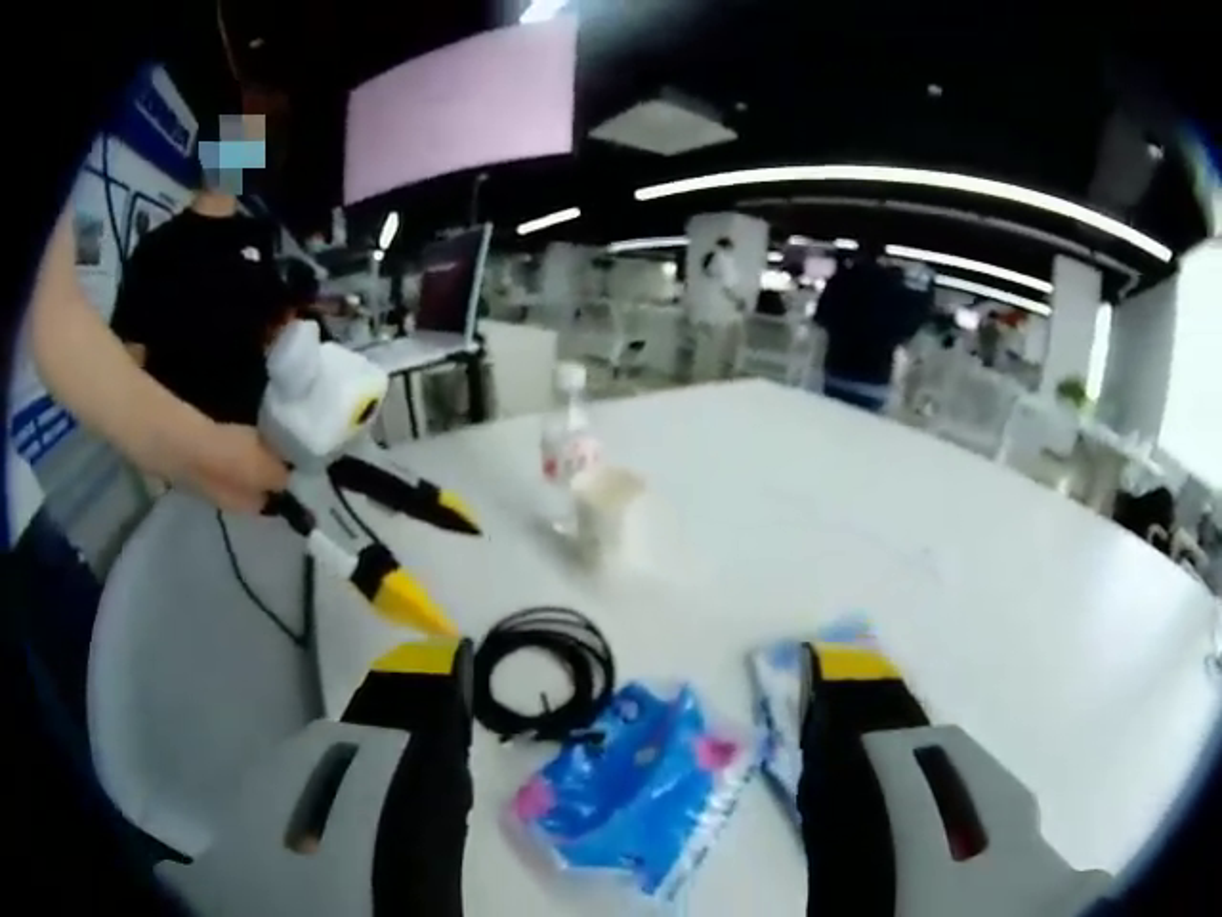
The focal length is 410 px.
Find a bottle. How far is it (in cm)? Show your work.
Location: (569, 444)
Edge pixels: (543, 447), (600, 447)
Span in the image = 600 - 543 = 57 px
Physical span ≈ 5.8 cm
Distance = focal length × physical span / span in the image = 410 × 5.8 / 57 = 41.7 cm
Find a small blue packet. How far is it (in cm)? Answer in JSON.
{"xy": [631, 807], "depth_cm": 15.1}
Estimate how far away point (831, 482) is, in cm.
56.9
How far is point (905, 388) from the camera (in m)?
2.008
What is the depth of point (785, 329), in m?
2.867
